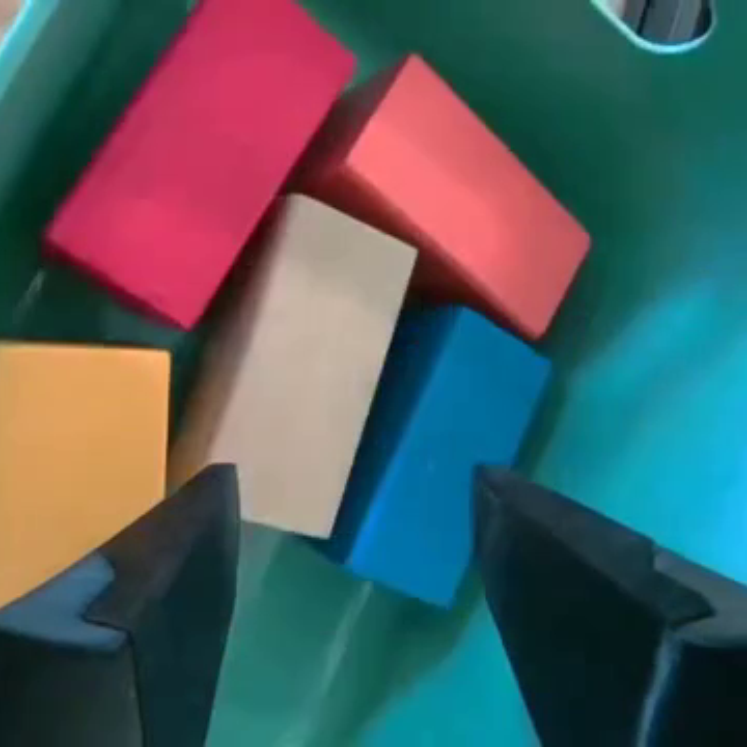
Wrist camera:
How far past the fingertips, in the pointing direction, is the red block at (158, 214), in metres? 0.021 m.
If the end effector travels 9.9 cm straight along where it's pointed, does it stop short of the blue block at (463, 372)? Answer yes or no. No.
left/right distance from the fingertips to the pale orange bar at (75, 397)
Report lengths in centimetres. 4.6 cm left.
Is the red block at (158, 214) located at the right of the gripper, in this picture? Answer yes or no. No.
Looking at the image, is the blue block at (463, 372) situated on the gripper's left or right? Right.
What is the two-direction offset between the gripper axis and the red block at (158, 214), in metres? 0.034 m left, 0.041 m up.
